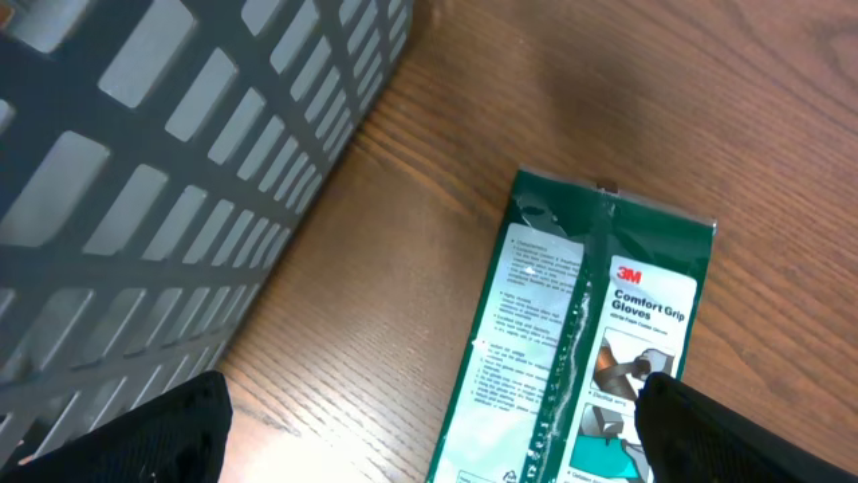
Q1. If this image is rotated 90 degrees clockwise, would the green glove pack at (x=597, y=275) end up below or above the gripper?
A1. below

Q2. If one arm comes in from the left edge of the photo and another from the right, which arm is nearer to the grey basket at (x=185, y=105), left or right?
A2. left

